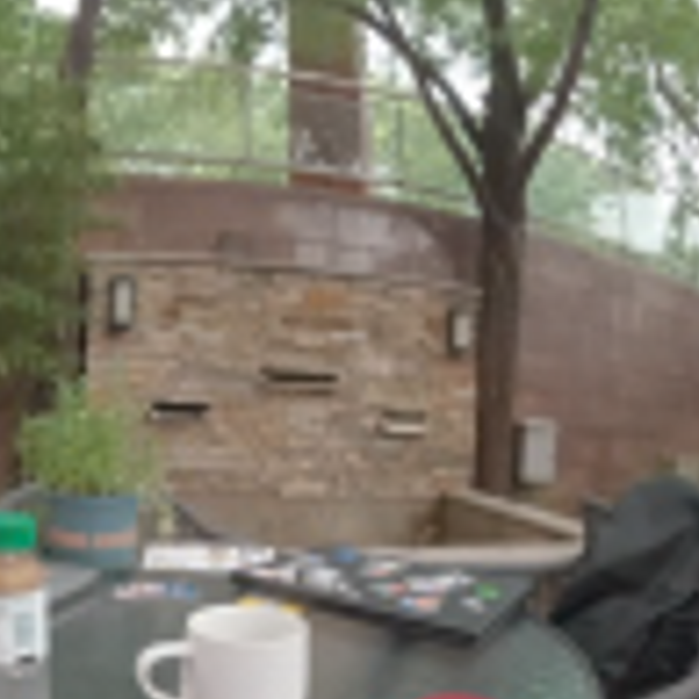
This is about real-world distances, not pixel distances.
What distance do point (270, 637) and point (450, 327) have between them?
4082mm

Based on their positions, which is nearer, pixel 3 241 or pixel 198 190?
pixel 3 241

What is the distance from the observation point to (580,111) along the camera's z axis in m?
5.009

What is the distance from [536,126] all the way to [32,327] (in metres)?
3.596

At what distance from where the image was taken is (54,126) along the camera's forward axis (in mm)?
2969

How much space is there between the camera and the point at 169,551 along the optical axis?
1007 mm

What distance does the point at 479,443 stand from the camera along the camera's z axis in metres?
4.466

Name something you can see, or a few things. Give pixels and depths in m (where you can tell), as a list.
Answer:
- dark bag (659, 580): 0.789 m
- stone wall (291, 363): 4.023 m
- clear plastic water bottle (10, 644)
- white mug (234, 666): 0.388 m

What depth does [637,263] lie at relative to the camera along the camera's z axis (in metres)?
5.357

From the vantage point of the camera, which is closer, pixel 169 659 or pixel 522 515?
pixel 169 659

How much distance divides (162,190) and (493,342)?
245.8cm

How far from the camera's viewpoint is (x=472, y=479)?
4460mm

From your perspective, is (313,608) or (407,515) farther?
(407,515)

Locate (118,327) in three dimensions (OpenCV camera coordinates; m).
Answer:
(-1.372, -0.165, 3.656)

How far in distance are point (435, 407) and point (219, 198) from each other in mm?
2005

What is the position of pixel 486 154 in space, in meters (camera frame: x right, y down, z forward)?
(1.056, -1.460, 4.434)

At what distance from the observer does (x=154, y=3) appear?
3786 mm

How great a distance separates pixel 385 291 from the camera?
431.1 centimetres
